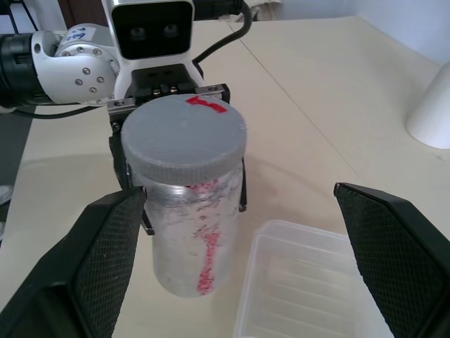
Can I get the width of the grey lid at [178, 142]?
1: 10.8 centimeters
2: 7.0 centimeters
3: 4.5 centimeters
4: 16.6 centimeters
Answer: 3
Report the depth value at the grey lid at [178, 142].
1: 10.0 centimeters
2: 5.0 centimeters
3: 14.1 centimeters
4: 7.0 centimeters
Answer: 1
